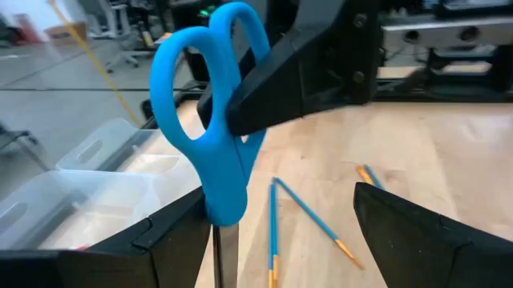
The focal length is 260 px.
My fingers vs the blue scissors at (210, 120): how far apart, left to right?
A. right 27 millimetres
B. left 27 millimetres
B
